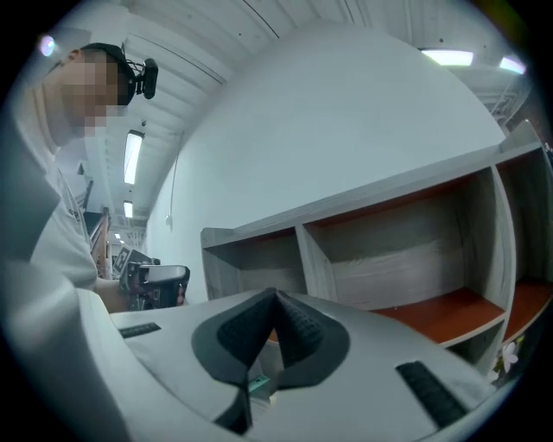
[request] Is the point at column 213, row 233 farther from the camera than the point at column 199, row 285, or is it the other way around? Use a full sentence.
[reply] When the point at column 213, row 233 and the point at column 199, row 285 are compared by camera distance, the farther is the point at column 199, row 285.
[request] Is the point at column 272, row 98 farther from the camera than the point at column 207, row 293, or is it the other way around? Use a full sentence.
[reply] When the point at column 272, row 98 and the point at column 207, row 293 are compared by camera distance, the farther is the point at column 272, row 98.
[request] Is the point at column 270, row 170 farther from the camera than the point at column 333, row 261, or is it the other way around? Use a full sentence.
[reply] When the point at column 270, row 170 and the point at column 333, row 261 are compared by camera distance, the farther is the point at column 270, row 170.
[request] 30 in — is the point at column 171, row 227 closer than that to the camera? Write 1 for yes and 0 for no.
[reply] 0
[request] Any idea how far the point at column 213, row 233 is from the point at column 199, row 285? Use a full sentence.
[reply] The distance separating the point at column 213, row 233 and the point at column 199, row 285 is roughly 18.4 in.
[request] I'm wondering how far the point at column 272, row 98 is from the point at column 207, row 293. Use a full sentence.
[reply] In the real scene, the point at column 207, row 293 and the point at column 272, row 98 are separated by 29.9 in, point to point.
